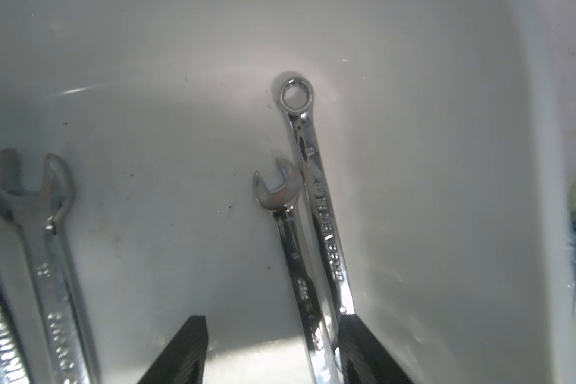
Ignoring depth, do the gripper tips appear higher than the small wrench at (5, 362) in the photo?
yes
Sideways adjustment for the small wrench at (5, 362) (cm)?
left: 9.6 cm
